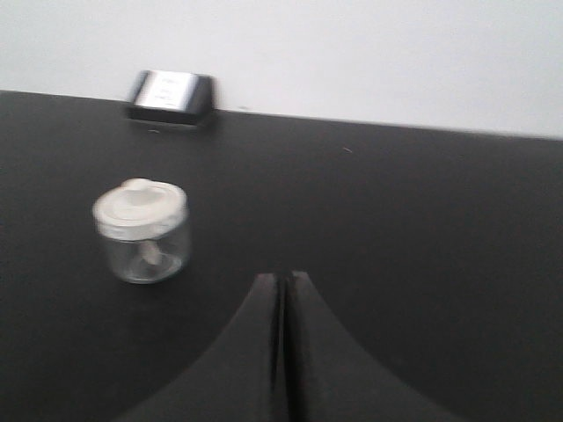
Camera distance of point <286, 331>? (in centimetres) Leave out the unit.
=> 9.7
Quick one: depth of point <20, 28>? (in centimetres) Leave out the unit.
=> 89.5
What's the range from the camera to point <25, 341>? (in centimetres) Leave out the unit.
=> 37.8
Which one is farther, camera-wise: point <328, 112> or point <507, 352>?
=> point <328, 112>
Camera distance of point <166, 345>? (in centimetres) Leave out the unit.
=> 37.0
